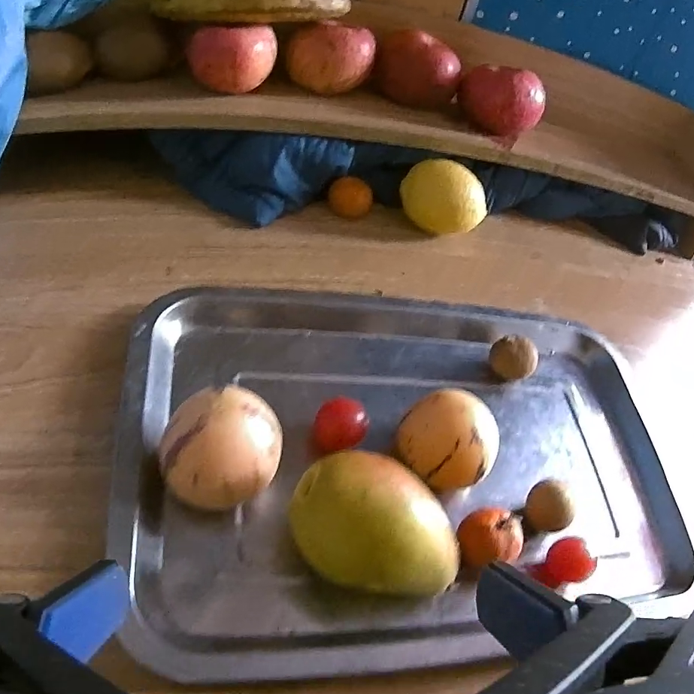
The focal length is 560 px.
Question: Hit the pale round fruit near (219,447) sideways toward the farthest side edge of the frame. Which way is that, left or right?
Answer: right

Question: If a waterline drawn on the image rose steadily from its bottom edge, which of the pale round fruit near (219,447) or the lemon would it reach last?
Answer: the lemon

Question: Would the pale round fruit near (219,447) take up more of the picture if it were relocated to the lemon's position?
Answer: no

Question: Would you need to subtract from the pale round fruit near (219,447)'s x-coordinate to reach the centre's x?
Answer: no

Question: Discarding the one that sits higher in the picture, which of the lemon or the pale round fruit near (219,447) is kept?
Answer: the pale round fruit

